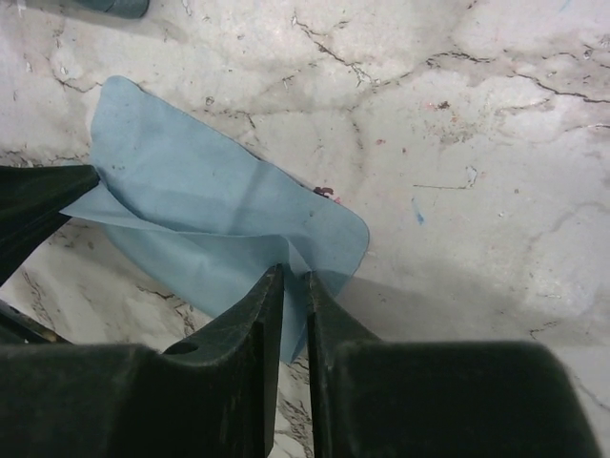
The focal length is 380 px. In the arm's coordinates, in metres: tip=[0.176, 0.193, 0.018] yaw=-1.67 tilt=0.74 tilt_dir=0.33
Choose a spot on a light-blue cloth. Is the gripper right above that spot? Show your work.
Light-blue cloth: pixel (202, 214)
Spot straight below the gripper: (297, 277)
Error right in the picture ≈ -0.046 m
Error up in the picture ≈ 0.024 m
Picture right, in the arm's axes = (cos(yaw), sin(yaw)) = (cos(-1.67), sin(-1.67)) = (-0.099, -0.995)
Picture up, in the arm's axes = (-sin(yaw), cos(yaw)) = (0.995, -0.099)
Move = error right × picture right + error up × picture up = -0.046 × (-0.099, -0.995) + 0.024 × (0.995, -0.099) = (0.028, 0.043) m
Target = tip + move = (0.176, 0.193) + (0.028, 0.043) = (0.204, 0.236) m
Length of the move = √(0.028² + 0.043²) = 0.051 m
Lined up (within 0.02 m)? 0.051 ≥ 0.02, so no
